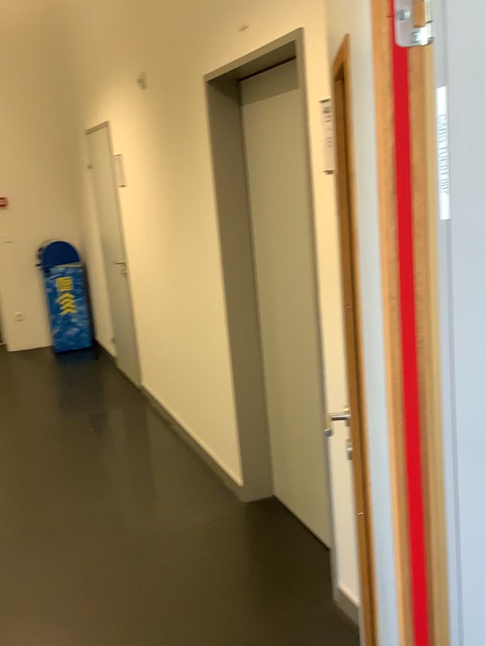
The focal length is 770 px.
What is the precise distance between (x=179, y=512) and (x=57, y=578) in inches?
28.9

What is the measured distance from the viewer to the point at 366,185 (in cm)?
97

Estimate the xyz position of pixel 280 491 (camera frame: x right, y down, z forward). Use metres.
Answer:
(0.18, 0.82, 3.71)

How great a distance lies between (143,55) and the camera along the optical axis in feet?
14.2

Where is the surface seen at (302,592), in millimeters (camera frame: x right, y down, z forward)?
(230, 1041, 2930)

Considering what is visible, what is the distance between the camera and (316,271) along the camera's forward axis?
8.67 ft

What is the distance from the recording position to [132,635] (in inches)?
108

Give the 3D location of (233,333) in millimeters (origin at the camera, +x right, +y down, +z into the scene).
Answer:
(-42, 49, 3678)

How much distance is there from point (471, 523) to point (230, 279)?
2.85 metres

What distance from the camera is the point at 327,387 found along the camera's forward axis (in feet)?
8.66

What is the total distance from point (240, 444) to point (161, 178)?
1580 millimetres

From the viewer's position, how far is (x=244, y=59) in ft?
9.55

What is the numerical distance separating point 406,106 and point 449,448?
383 millimetres

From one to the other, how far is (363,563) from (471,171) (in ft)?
3.76

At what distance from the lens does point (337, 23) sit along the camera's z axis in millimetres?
1194

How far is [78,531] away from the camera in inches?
142

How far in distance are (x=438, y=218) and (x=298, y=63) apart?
189cm

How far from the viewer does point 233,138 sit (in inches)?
137
